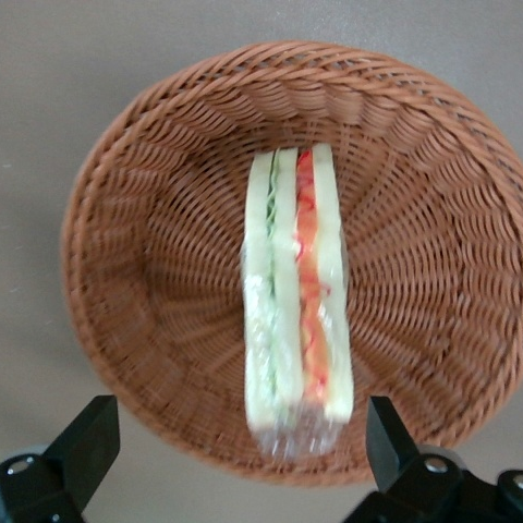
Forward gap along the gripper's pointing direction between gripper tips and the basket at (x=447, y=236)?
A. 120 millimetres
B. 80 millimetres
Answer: A
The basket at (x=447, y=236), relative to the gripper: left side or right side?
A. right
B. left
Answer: A
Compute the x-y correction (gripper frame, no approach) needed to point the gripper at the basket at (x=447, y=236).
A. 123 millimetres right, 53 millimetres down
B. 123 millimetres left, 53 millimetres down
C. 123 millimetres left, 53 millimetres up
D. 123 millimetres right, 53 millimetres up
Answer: D
